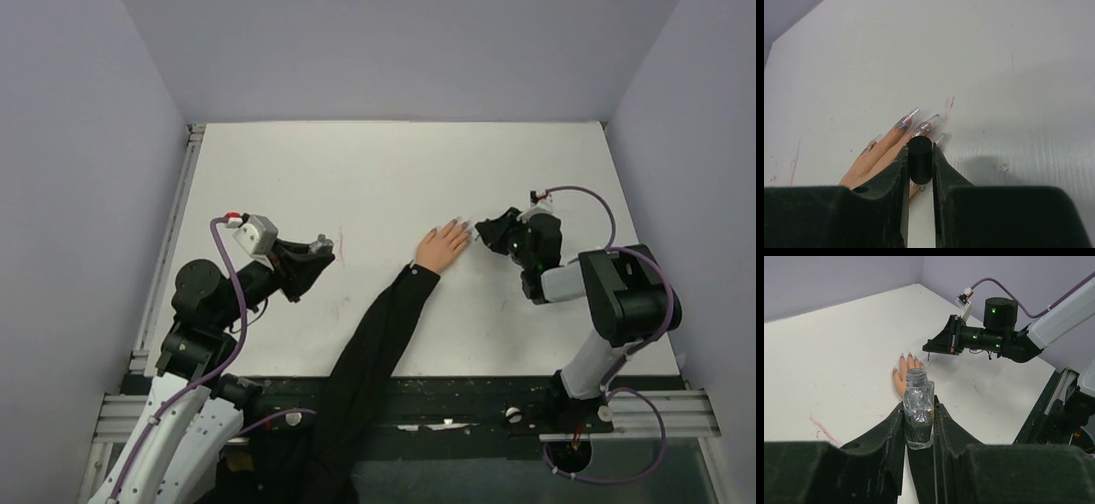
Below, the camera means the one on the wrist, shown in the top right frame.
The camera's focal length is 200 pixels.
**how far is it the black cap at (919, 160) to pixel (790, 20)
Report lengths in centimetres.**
69.0 centimeters

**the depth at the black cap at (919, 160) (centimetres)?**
12.0 centimeters

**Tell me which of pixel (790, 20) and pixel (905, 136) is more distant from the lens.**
pixel (790, 20)

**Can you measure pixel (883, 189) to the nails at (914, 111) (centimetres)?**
13.5 centimeters

